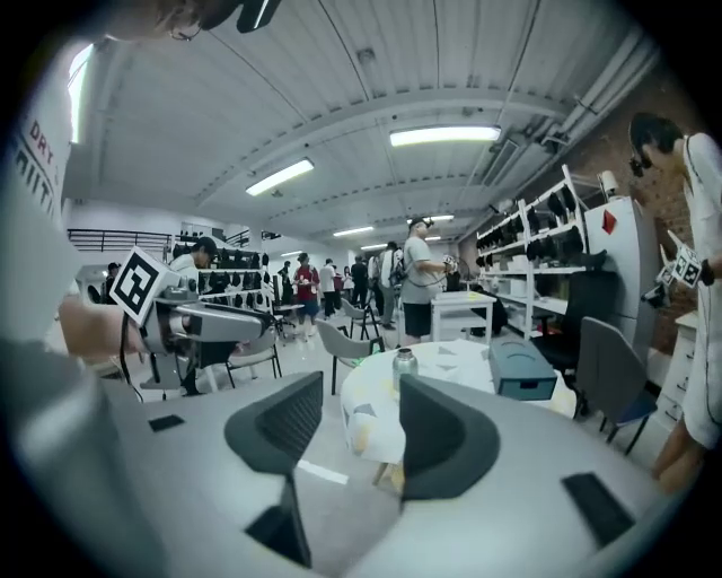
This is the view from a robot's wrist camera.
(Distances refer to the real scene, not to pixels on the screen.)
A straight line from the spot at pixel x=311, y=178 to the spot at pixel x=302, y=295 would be 2.20 metres long.
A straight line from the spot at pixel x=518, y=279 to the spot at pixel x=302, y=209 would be 4.48 metres long.
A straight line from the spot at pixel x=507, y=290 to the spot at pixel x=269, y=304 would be 4.65 metres long.
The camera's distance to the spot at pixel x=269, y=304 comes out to 3.38 metres.
